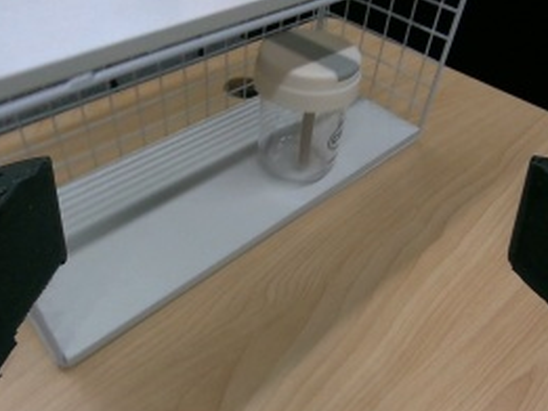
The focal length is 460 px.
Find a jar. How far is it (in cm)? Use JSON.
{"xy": [307, 74], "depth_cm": 32.1}
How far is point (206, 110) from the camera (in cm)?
51.0
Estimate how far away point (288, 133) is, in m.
0.36
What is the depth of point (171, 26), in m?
0.21
